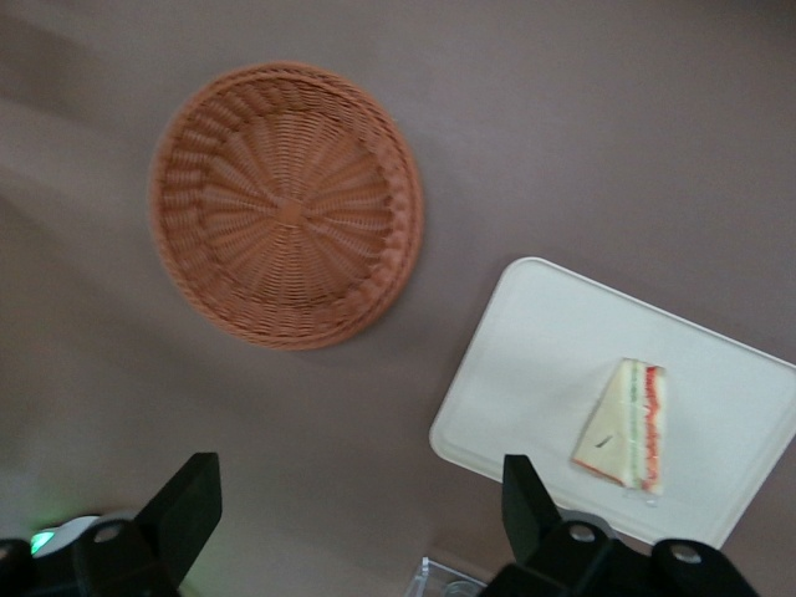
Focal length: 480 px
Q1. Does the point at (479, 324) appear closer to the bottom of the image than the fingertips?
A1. no

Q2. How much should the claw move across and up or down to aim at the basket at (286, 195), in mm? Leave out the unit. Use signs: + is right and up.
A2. [-113, +110]

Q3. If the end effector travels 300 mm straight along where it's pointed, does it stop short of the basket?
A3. yes

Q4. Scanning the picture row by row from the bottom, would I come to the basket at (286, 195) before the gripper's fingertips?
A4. no

